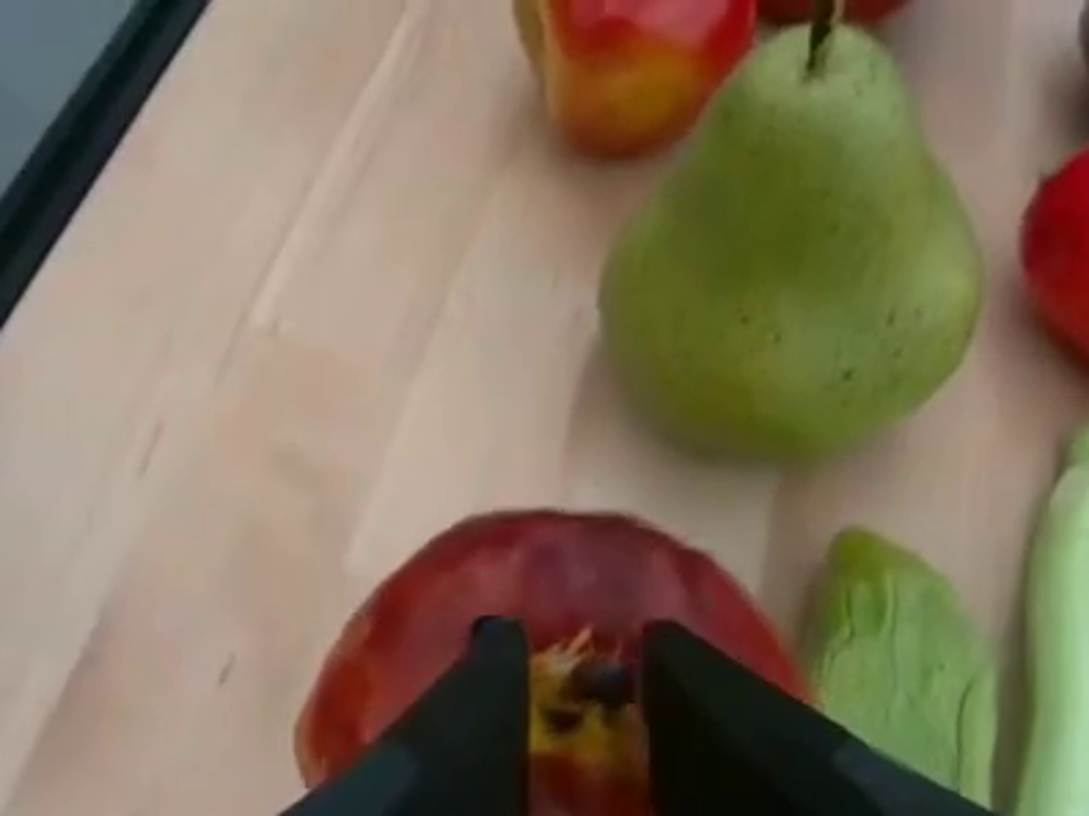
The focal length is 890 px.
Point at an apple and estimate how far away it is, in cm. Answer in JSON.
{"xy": [559, 685], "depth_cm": 10.2}
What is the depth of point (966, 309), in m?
0.171
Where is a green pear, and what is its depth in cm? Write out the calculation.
Pixel: (793, 248)
Edge pixels: (689, 446), (917, 112)
Apparent span = √((917 − 689)² + (446 − 112)²) = 404 px
Actual span ≈ 7.5 cm
Distance = focal length × actual span ÷ apparent span = 890 × 7.5 ÷ 404 = 16.5 cm
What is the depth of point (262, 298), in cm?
22.2
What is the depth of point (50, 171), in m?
0.235
